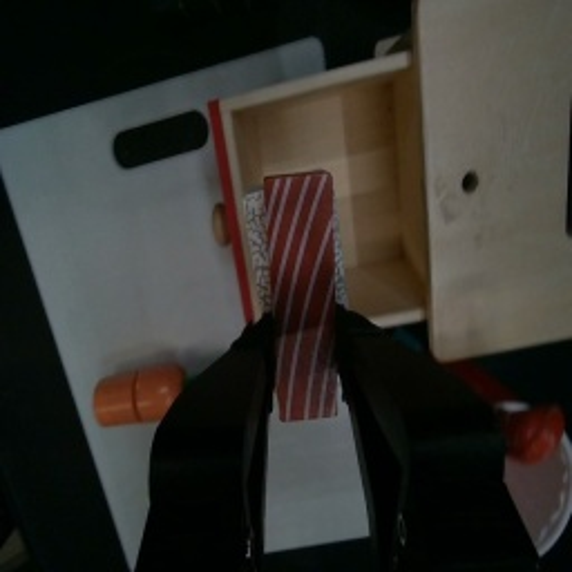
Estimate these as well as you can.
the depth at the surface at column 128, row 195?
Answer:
~29.1 cm.
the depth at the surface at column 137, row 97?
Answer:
~27.7 cm.
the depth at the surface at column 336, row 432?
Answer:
~32.4 cm.
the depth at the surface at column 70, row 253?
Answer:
~30.2 cm.
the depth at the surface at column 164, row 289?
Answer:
~30.6 cm.
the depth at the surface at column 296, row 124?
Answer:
~27.4 cm.
